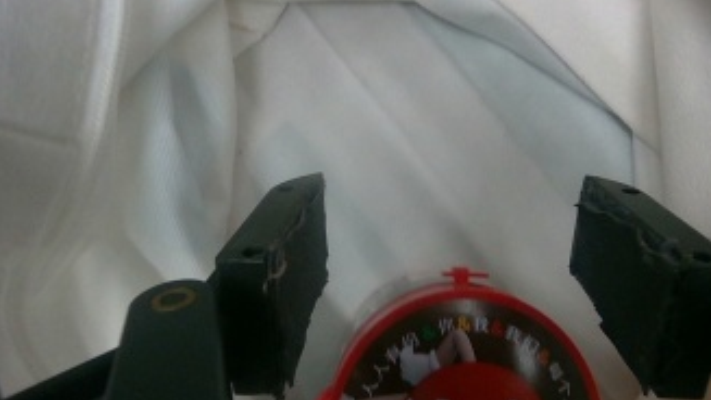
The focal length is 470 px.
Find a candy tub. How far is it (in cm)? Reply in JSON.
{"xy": [459, 379], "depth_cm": 10.6}
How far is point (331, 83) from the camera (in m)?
0.19
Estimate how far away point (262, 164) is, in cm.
18.4
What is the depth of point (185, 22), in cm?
13.3
